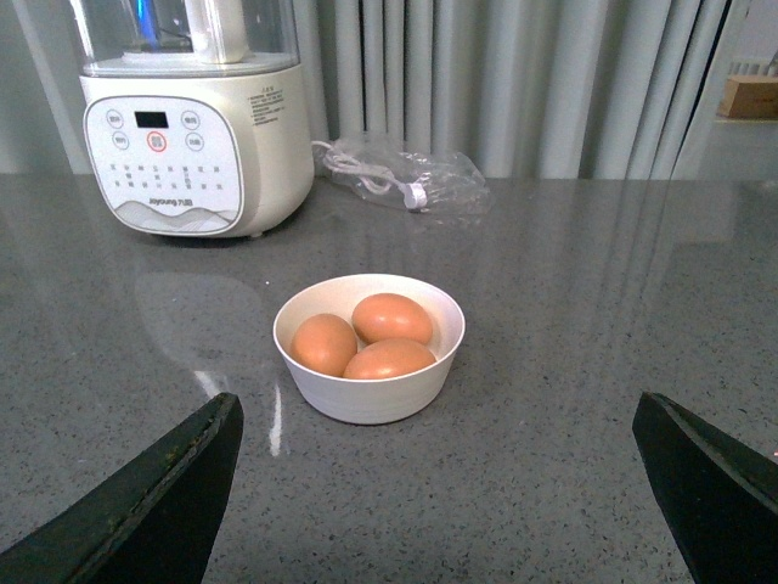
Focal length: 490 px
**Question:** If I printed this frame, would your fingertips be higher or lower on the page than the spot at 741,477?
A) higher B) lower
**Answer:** A

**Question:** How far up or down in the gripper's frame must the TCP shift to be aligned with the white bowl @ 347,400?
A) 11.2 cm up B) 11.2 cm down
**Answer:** B

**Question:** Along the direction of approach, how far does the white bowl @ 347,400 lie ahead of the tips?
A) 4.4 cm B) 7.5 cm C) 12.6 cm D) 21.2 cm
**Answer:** C

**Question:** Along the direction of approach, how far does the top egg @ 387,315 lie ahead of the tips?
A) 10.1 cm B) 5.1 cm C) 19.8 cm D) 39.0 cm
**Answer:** C

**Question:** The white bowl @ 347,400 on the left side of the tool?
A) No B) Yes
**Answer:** B

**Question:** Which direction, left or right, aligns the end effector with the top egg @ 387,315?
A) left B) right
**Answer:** A

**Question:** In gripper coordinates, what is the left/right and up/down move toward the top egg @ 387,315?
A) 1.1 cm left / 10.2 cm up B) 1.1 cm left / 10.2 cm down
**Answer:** B

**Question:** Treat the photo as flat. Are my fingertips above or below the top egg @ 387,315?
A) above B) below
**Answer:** B

